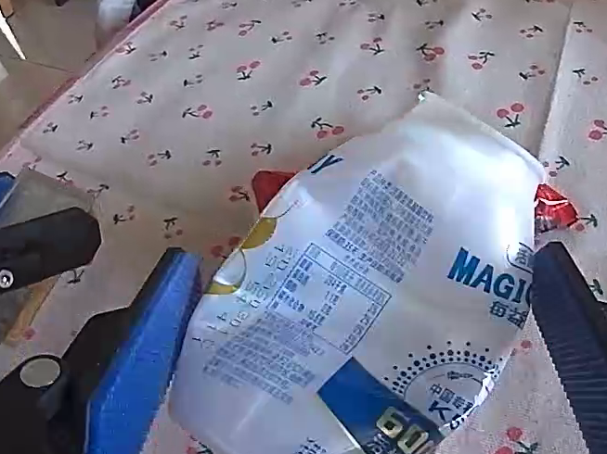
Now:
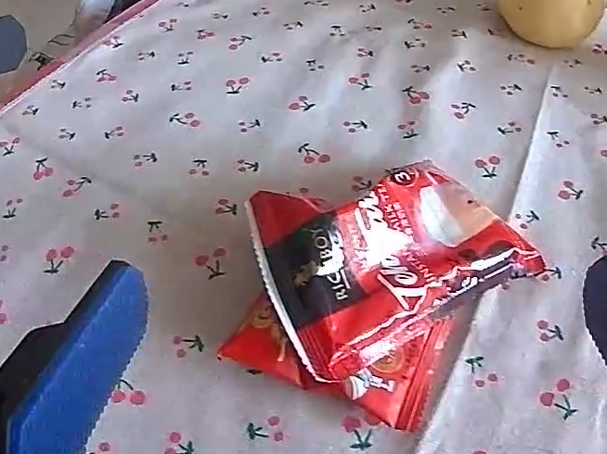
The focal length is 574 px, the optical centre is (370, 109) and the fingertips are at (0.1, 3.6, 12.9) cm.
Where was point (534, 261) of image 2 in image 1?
[563, 211]
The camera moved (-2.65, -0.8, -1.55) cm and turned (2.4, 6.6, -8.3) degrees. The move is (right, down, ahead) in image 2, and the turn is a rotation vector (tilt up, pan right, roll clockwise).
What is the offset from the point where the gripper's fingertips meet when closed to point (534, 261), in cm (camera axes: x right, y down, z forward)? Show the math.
Match in image 1: (563, 211)
Lens distortion: small
Without the rotation = (563, 211) rotated by (-2.4, -6.6, 8.3) degrees = (476, 254)
Shift in x = 476 − 534 = -58 px
Pixels from centre = 476 − 370 = 106 px
Depth = (focal length × move right − pixels from centre × move ahead) / shift = (574 × (-2.65) − 106 × (-1.55)) / (-58) = (-1521.1 − (-164.3)) / (-58) = -1356.8 / (-58) = 23.4 cm
Right of the camera ≈ 7.0 cm
Down from the camera ≈ 6.6 cm
From the fingertips = (right, down, depth) − fingertips = (7.0, 6.6, 23.4) − (0.1, 3.6, 12.9) = (6.9, 3.0, 10.5) cm
If I closed now, would that point be between the fingertips? no
